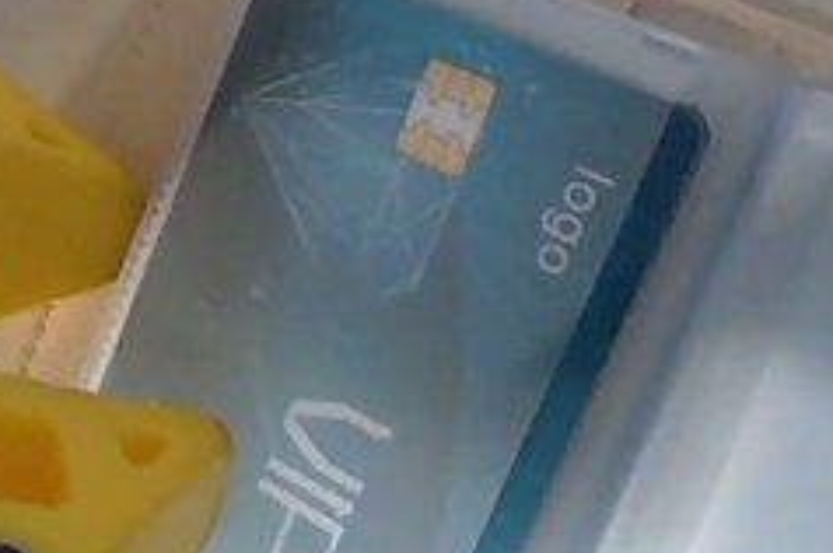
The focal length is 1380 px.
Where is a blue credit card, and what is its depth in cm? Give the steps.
Position in the image: (425, 204)
Opposite edges: (134, 299), (550, 483)
Size in the image = sqrt((550 - 134)**2 + (483 - 299)**2) = 455 px
Actual size ~ 5.4 cm
Distance = focal length * actual size / size in the image = 1380 * 5.4 / 455 = 16.4 cm
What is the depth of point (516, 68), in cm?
14.6
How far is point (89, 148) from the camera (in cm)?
16.5
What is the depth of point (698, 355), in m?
0.141
